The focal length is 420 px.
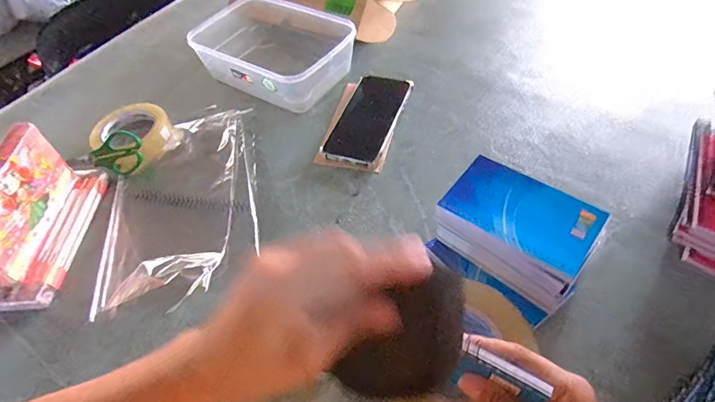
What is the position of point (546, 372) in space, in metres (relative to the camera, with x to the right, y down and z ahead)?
(0.113, 0.103, 0.253)

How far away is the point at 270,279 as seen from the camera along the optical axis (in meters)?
0.211

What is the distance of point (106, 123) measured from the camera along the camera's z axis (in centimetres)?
62.3

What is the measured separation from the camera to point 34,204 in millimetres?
483

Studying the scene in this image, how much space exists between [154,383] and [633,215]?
0.480 m

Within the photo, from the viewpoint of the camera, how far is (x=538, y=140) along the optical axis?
55.2cm

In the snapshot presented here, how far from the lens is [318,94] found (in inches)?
24.62

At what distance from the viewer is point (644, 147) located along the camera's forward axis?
0.526 meters

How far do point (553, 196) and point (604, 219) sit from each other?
1.80 inches

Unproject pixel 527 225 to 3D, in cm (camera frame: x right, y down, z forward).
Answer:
(15.4, 2.2, 38.2)

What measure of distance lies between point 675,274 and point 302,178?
42.0cm

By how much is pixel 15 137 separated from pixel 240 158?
0.243 metres

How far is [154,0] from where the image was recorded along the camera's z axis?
1.244 metres

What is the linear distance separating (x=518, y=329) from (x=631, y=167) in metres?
0.292

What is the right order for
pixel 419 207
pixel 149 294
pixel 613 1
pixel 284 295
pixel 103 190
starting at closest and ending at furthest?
1. pixel 284 295
2. pixel 149 294
3. pixel 419 207
4. pixel 103 190
5. pixel 613 1

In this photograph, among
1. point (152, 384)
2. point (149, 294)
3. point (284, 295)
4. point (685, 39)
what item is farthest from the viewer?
point (685, 39)

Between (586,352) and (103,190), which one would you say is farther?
(103,190)

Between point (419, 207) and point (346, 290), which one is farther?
point (419, 207)

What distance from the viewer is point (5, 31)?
114.5 centimetres

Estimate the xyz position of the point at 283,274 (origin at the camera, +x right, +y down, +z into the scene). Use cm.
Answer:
(-3.7, 3.7, 21.2)

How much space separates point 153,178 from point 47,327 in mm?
209

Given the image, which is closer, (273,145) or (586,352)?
(586,352)

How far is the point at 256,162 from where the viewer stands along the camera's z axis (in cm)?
55.9
